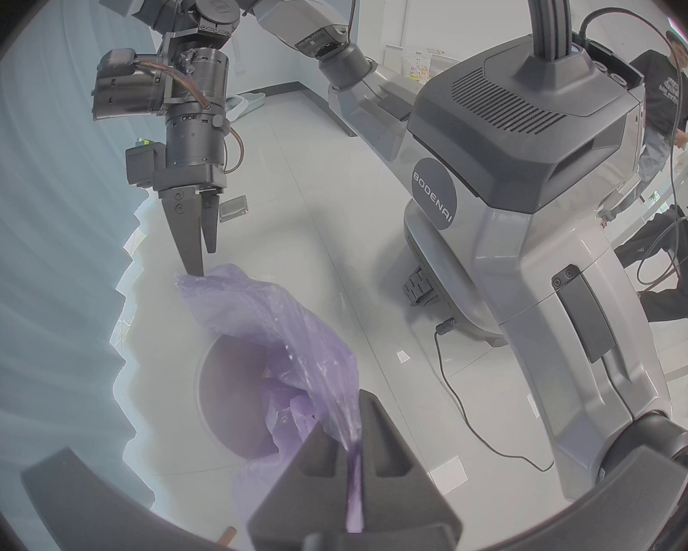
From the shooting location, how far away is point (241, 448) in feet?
0.740

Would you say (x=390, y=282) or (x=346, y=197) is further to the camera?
(x=346, y=197)

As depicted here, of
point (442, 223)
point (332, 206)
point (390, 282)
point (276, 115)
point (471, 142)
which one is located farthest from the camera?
point (276, 115)

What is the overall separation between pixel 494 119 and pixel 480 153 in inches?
1.22

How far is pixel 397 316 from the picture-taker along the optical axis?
0.544m

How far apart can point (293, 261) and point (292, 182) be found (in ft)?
1.253

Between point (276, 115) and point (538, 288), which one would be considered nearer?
point (538, 288)

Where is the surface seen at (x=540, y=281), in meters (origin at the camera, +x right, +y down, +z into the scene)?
(0.172, 0.003, 0.138)

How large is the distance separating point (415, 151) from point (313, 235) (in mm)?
510

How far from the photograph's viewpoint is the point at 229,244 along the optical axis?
67.6cm

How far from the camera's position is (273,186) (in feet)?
2.603

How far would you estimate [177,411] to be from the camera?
0.417 metres

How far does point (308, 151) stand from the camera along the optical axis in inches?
36.36

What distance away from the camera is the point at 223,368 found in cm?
28.5

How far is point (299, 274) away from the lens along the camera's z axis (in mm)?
616

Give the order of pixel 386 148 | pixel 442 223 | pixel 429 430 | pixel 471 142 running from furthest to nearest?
pixel 429 430, pixel 386 148, pixel 442 223, pixel 471 142

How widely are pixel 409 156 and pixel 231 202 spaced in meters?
0.776

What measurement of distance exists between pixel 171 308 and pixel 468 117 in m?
0.837

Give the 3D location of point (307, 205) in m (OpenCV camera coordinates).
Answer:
(-0.135, -0.257, 0.742)

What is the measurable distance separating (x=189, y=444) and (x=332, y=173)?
3.492 ft

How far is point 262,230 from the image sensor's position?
0.698m

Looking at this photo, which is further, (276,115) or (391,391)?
(276,115)

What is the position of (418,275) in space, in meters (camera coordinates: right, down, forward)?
(0.179, -0.002, 0.479)
